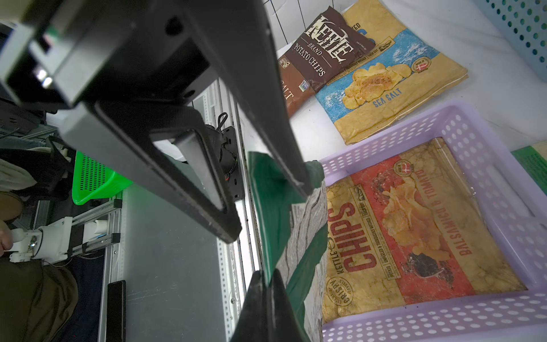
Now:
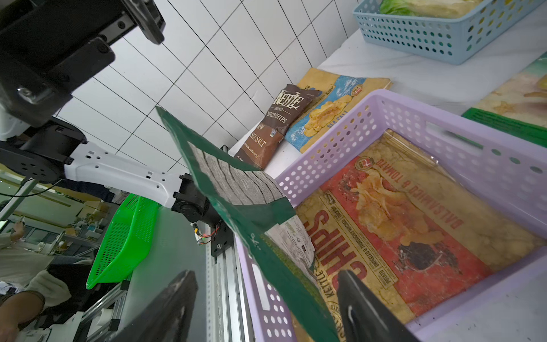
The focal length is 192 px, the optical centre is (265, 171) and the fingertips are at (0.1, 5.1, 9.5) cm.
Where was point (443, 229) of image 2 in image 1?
[452, 252]
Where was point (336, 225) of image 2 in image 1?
[359, 221]
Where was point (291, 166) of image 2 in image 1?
[333, 156]
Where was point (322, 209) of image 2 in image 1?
[350, 202]
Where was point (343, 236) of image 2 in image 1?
[364, 231]
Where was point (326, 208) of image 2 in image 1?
[354, 202]
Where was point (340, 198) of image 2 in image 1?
[370, 197]
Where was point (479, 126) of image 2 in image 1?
[543, 197]
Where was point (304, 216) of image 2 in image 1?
[330, 203]
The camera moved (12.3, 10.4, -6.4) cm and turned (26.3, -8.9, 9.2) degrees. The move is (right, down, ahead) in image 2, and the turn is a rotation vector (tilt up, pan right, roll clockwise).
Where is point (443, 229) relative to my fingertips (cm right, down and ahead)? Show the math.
Same point in image 1: (452, 252)
Lens distortion: small
With the camera's turn undone = (452, 252) rotated by (-26.3, 8.9, -9.2) degrees = (654, 373)
Parallax in x = 654 - 443 = 211 px
Pixels from centre = 654 - 265 = 389 px
Depth = (focal length * move right - pixels from centre * move ahead) / parallax = (192 * 12.3 - 389 * (-6.4)) / 211 = (2361.6 - (-2489.6)) / 211 = 4851.2 / 211 = 23.0 cm
Right of the camera: about 21.5 cm
Down from the camera: about 6.5 cm
Offset = (right, down, depth) - fingertips = (21.5, 6.5, 23.0) - (0.1, 5.1, 9.5) = (21.4, 1.4, 13.5) cm
Would the fingertips close on that exact spot? no
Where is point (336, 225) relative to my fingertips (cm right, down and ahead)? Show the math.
Same point in image 1: (359, 221)
Lens distortion: small
With the camera's turn undone = (359, 221) rotated by (-26.3, 8.9, -9.2) degrees = (452, 323)
Parallax in x = 452 - 336 = 116 px
Pixels from centre = 452 - 265 = 187 px
Depth = (focal length * move right - pixels from centre * move ahead) / parallax = (192 * 12.3 - 187 * (-6.4)) / 116 = (2361.6 - (-1196.8)) / 116 = 3558.4 / 116 = 30.7 cm
Right of the camera: about 11.3 cm
Down from the camera: about 8.2 cm
Offset = (right, down, depth) - fingertips = (11.3, 8.2, 30.7) - (0.1, 5.1, 9.5) = (11.2, 3.1, 21.2) cm
Would the fingertips close on that exact spot? no
